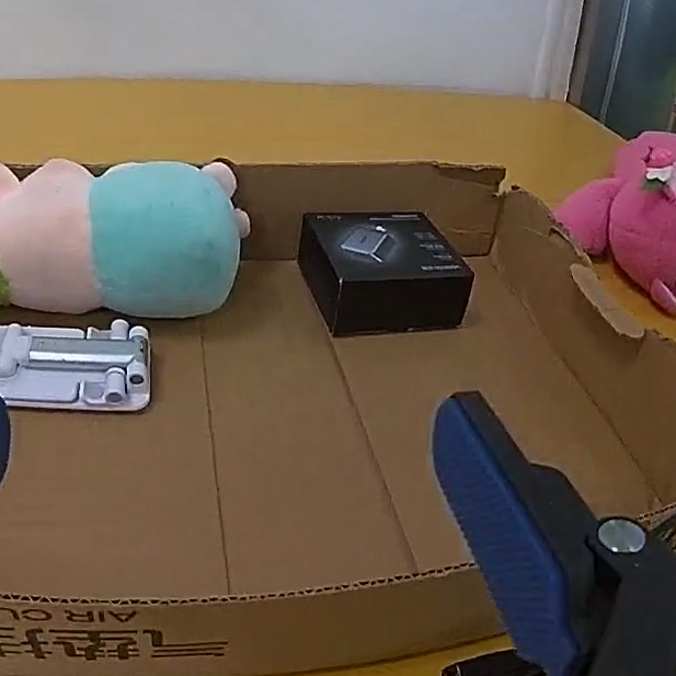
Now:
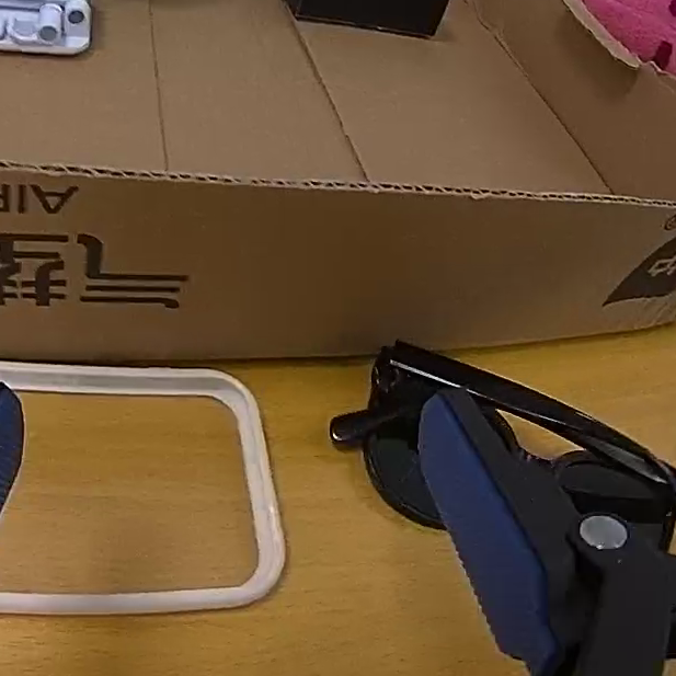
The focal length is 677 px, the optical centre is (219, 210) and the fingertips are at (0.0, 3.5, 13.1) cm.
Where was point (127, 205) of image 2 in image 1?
[176, 617]
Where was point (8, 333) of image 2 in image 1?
[99, 672]
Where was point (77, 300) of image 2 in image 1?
[148, 656]
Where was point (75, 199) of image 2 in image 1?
[138, 616]
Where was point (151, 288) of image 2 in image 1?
[202, 648]
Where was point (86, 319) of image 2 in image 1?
[155, 664]
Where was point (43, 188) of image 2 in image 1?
[115, 612]
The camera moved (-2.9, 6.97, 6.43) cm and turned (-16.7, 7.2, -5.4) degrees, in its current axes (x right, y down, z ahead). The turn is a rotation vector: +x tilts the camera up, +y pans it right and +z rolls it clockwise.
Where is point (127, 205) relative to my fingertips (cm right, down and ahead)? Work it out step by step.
Match in image 1: (176, 617)
Lens distortion: too large to triangulate
Estimated depth ≈ 15.2 cm
Right of the camera = (x − centre x) × depth ÷ focal length = (127 − 219) × 15.2 ÷ 677 = -2.1 cm
Down from the camera = (y − centre y) × depth ÷ focal length = (205 − 210) × 15.2 ÷ 677 = -0.1 cm
From the fingertips = (right, down, depth) − fingertips = (-2.1, -0.1, 15.2) − (0.0, 3.5, 13.1) = (-2.1, -3.6, 2.1) cm
If I closed now, would that point be between the fingertips? no
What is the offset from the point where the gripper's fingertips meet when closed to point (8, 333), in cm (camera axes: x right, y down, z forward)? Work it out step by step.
Match in image 1: (99, 672)
Lens distortion: too large to triangulate
Estimated depth ≈ 18.3 cm
Right of the camera ≈ -6.0 cm
Down from the camera ≈ 3.5 cm
From the fingertips = (right, down, depth) − fingertips = (-6.0, 3.5, 18.3) − (0.0, 3.5, 13.1) = (-6.0, 0.0, 5.2) cm
If I closed now, would that point be between the fingertips? no
